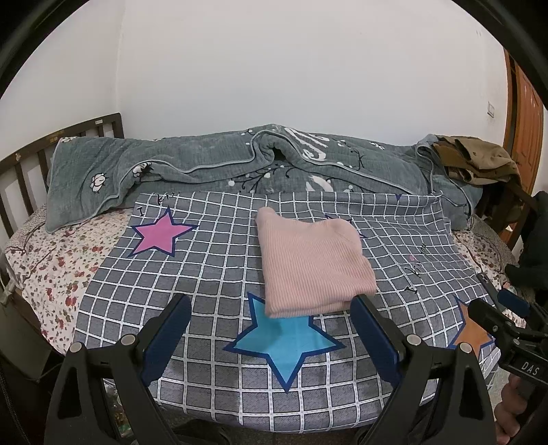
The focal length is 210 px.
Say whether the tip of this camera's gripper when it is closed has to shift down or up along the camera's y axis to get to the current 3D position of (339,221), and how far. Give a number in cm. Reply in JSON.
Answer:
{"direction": "up", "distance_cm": 7.2}

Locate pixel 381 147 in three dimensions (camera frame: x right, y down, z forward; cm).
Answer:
(50.0, -41.2, 79.5)

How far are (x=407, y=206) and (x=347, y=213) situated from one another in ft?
0.726

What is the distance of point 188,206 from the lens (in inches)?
21.69

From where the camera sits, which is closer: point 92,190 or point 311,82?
point 92,190

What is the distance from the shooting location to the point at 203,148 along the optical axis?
0.641 meters

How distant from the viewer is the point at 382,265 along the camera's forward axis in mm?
434

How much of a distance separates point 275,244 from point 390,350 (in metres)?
0.318

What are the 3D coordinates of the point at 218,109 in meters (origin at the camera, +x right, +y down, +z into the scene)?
(-0.248, -0.612, 0.846)

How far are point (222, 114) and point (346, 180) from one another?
26.12 inches

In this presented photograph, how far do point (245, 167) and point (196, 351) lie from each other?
1.708 ft

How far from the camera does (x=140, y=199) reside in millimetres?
515

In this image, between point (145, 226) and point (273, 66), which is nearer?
point (145, 226)

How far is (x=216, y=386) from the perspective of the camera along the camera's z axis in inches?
9.31

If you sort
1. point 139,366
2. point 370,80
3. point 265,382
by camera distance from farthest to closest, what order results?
point 370,80, point 265,382, point 139,366

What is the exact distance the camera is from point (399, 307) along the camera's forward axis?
322 millimetres

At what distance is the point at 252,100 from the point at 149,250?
795 millimetres

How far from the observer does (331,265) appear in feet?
1.131

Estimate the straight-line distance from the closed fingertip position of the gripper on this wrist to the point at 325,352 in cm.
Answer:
21.1

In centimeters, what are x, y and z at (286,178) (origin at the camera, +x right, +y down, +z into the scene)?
(4.7, -17.8, 61.5)

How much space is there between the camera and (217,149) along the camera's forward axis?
0.634 m

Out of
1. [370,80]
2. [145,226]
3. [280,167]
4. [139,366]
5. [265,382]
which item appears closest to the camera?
[139,366]

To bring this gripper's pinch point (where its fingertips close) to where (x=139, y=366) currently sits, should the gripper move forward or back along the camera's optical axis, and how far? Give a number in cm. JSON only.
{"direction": "back", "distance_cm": 7.4}

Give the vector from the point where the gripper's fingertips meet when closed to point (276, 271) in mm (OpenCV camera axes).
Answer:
(9, 19, 202)

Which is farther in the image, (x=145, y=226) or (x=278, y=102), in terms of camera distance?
(x=278, y=102)

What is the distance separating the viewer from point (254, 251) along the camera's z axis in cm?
45.5

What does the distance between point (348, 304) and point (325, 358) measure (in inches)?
3.70
